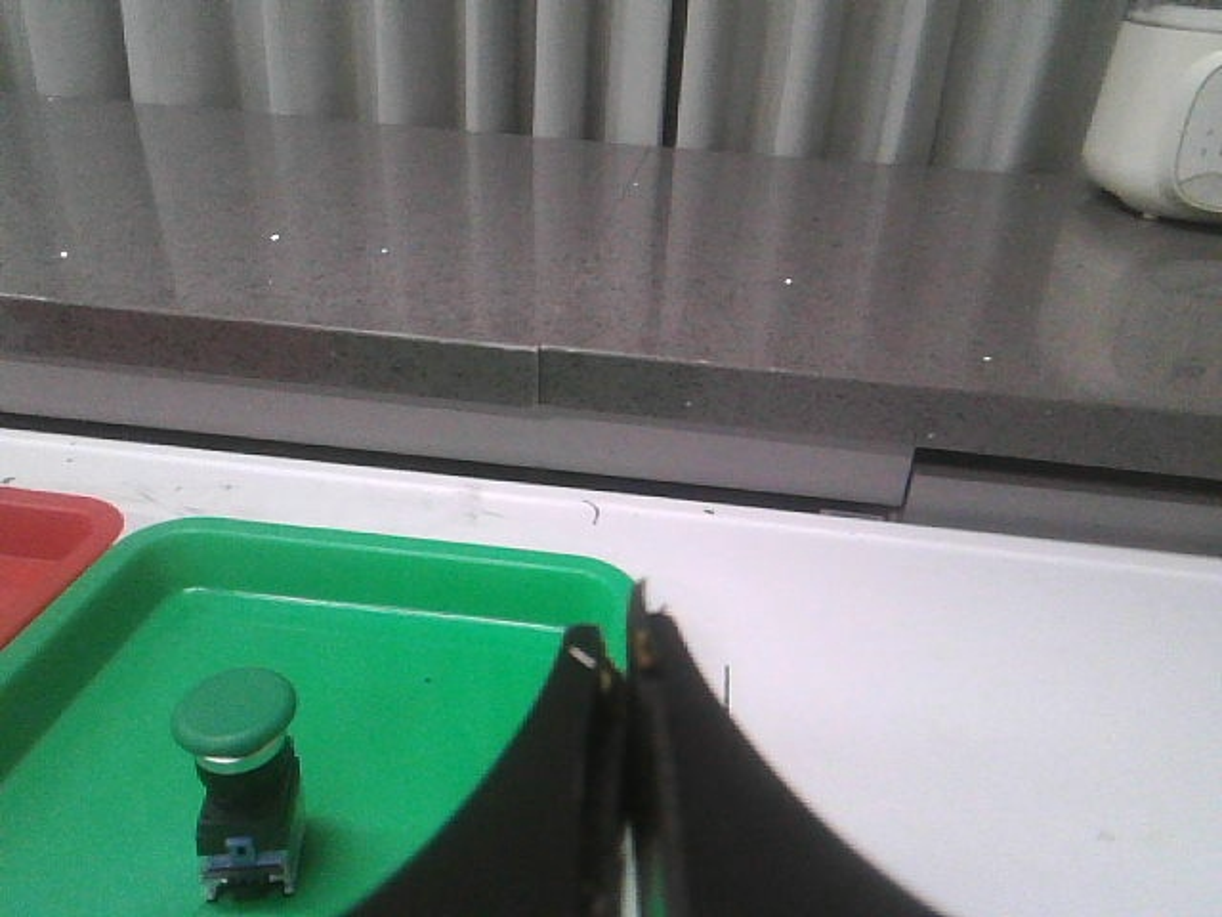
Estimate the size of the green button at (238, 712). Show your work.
Physical size ≈ 3.6 cm
Edge pixels: (174, 712), (294, 712)
Size in the image = 294 - 174 = 120 px
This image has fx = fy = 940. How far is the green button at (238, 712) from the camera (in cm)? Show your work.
Distance from the camera = focal length × physical size / size in the image = 940 × 3.6 / 120 = 28.2 cm
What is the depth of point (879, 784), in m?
0.390
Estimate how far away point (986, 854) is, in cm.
36.3
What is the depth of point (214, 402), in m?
0.601
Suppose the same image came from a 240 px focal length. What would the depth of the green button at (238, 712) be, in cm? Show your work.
Distance from the camera = focal length × physical size / size in the image = 240 × 3.6 / 120 = 7.2 cm
